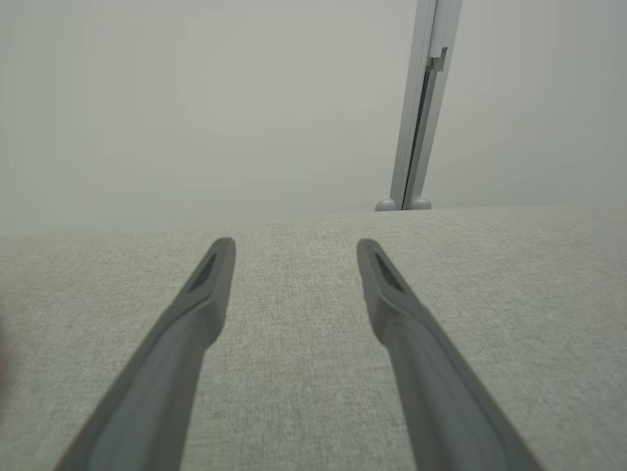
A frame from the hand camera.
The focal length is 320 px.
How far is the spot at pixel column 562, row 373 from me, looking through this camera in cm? 15.3 cm
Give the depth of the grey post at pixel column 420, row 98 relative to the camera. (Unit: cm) 54.4 cm
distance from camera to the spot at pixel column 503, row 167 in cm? 61.3 cm
